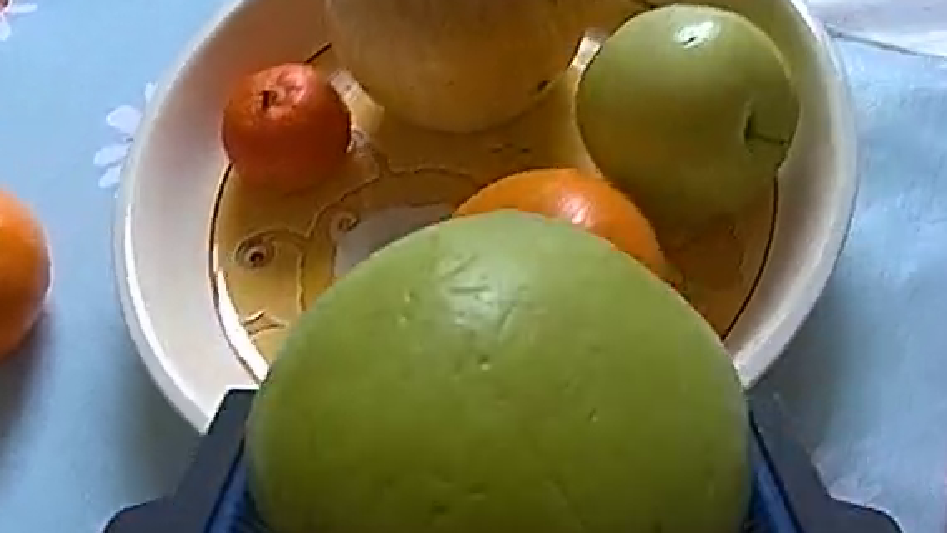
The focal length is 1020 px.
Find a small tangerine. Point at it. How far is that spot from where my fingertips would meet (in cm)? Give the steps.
Where the fingertips would meet: at (504, 443), depth ≈ 12.9 cm
Small tangerine: at (286, 127), depth ≈ 28.2 cm
Ahead = object depth - fingertip depth = 28.2 - 12.9 = 15.3 cm
Right of the fingertips ≈ -6.0 cm
Down from the fingertips ≈ -4.6 cm
Total distance = √(ahead² + right² + down²) = √(15.3² + (-6.0)² + (-4.6)²) = 17.1 cm
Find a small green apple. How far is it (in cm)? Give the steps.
Pixel: (685, 110)
Edges: (613, 30), (770, 191)
Size in the image = √((770 - 613)² + (191 - 30)²) = 225 px
Actual size ≈ 5.5 cm
Distance = focal length · actual size / size in the image = 1020 · 5.5 / 225 = 24.9 cm
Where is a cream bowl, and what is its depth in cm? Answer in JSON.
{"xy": [161, 176], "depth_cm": 28.7}
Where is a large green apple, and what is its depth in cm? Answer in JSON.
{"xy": [502, 467], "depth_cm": 8.3}
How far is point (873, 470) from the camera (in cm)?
22.5
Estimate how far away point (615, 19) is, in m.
0.316
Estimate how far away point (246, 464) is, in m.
0.099
